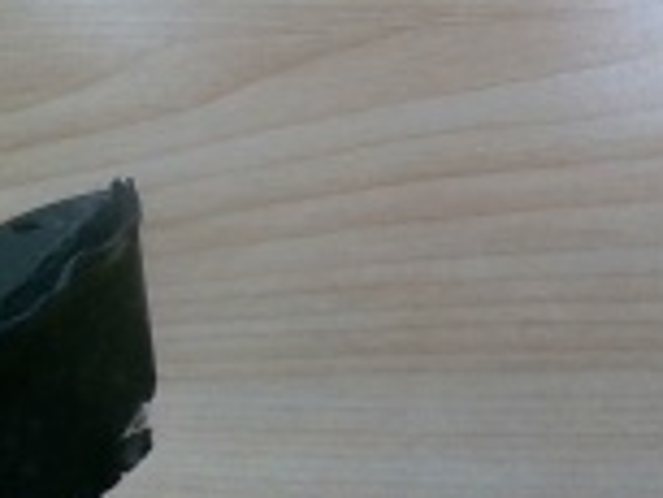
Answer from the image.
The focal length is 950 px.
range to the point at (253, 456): 141 mm
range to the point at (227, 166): 182 mm
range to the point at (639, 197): 150 mm
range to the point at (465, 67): 183 mm
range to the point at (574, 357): 136 mm
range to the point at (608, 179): 155 mm
